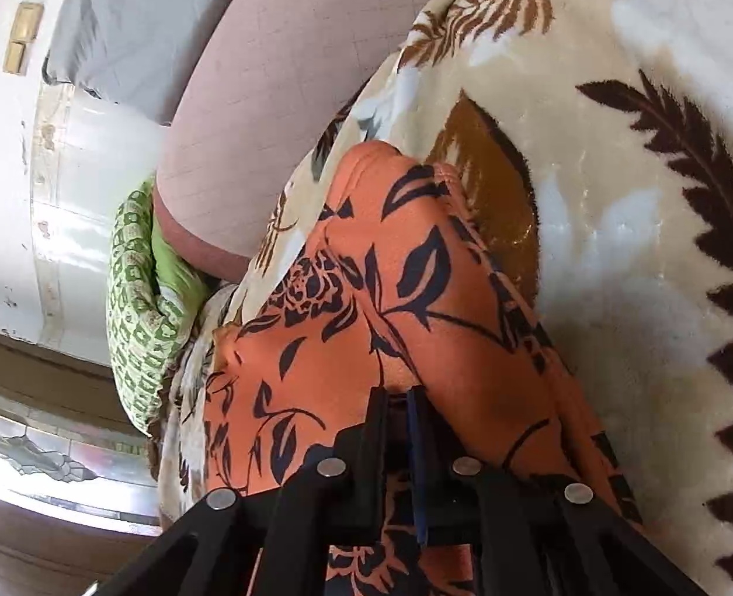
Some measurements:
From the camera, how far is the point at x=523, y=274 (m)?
0.126 m
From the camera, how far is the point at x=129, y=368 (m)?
0.581 m
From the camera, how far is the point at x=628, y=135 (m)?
0.093 m
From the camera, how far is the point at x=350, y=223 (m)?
0.146 m
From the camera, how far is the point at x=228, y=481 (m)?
0.169 m
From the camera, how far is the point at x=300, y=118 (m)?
0.363 m
